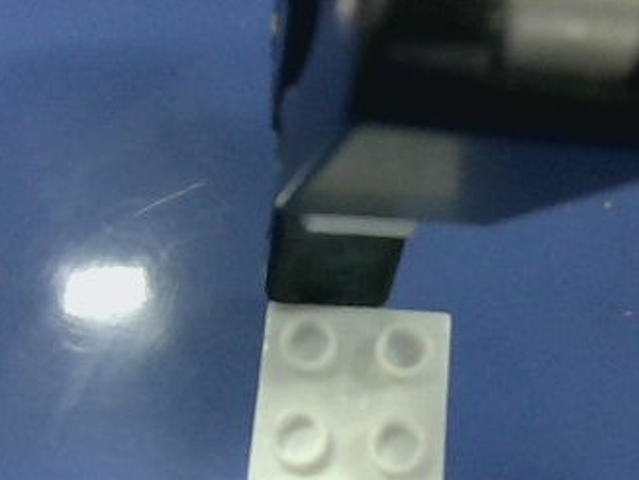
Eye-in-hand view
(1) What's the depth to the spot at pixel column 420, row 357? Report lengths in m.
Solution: roughly 0.155 m
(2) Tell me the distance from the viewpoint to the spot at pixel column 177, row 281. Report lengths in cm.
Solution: roughly 18.4 cm
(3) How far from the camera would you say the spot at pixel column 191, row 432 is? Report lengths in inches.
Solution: roughly 6.8 in
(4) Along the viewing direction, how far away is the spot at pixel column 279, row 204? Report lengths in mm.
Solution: roughly 104 mm
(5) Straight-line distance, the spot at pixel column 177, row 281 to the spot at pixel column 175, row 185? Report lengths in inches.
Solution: roughly 0.8 in
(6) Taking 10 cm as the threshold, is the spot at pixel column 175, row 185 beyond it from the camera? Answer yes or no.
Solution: yes
